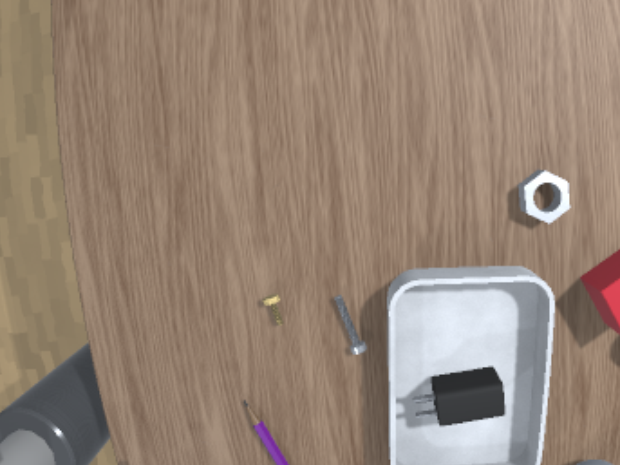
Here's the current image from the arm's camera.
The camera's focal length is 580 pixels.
how far away is the spot at pixel (20, 165) from the camera in this shot
A rough figure will do. Answer in a sentence.
Answer:
I'd estimate 1152mm.
How far off is the nut @ (559, 196) from whoever took this picture? A rough figure will do. Tell me briefly.
Answer:
Depth: 377mm.
what is distance of the spot at pixel (62, 208) to the camera
A rough figure will do. Tell me briefly.
Answer:
1158mm.
